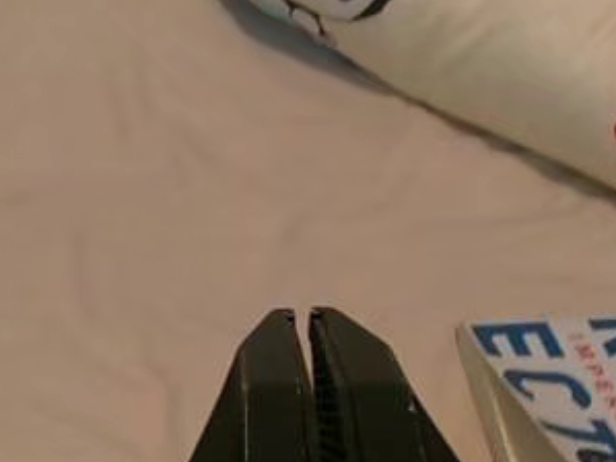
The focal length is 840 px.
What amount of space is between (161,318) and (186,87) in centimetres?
17.4

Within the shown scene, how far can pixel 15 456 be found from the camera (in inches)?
13.86

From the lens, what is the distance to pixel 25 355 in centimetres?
38.5

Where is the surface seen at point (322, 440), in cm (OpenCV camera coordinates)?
(0.1, 2.0, 8.2)

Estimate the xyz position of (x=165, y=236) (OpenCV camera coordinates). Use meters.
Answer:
(-0.076, 0.003, 0.443)

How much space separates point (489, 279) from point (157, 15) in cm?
28.4

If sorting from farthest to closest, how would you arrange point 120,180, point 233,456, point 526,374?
point 120,180
point 526,374
point 233,456

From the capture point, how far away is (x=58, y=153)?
1.552ft

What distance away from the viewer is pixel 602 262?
0.462 meters

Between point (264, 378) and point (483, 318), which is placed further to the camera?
point (483, 318)

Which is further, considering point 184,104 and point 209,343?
point 184,104

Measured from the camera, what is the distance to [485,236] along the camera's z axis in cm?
46.8

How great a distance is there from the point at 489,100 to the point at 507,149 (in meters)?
0.038

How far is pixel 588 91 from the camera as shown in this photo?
45.9 cm

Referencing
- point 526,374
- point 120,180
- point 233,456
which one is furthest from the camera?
point 120,180

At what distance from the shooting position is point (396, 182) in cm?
48.7

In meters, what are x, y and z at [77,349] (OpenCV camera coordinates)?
(-0.110, 0.056, 0.390)

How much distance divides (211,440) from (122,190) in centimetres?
39.3

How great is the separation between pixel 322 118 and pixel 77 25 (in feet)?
0.586

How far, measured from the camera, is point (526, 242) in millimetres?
467

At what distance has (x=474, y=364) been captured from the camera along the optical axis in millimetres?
404

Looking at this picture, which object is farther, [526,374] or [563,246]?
[563,246]

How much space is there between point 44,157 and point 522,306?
27.3cm
